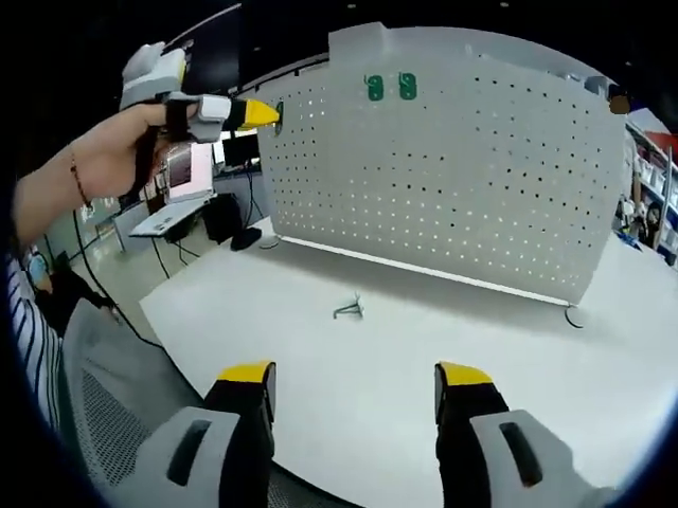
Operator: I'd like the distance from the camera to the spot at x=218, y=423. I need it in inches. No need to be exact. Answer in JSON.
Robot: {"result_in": 2}
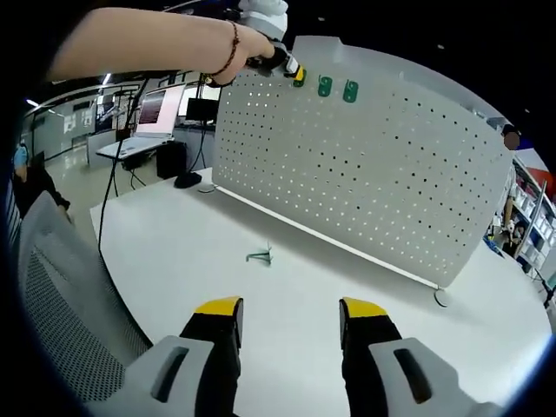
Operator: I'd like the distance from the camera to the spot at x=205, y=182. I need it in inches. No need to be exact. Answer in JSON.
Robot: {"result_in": 22}
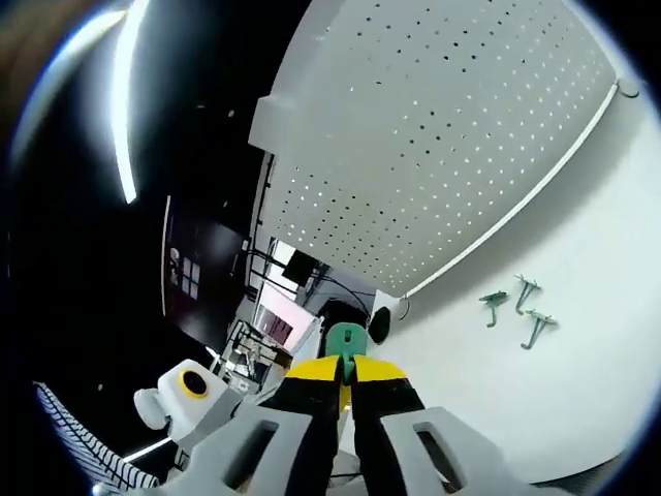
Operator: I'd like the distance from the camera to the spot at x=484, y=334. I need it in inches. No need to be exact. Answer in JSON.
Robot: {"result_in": 9}
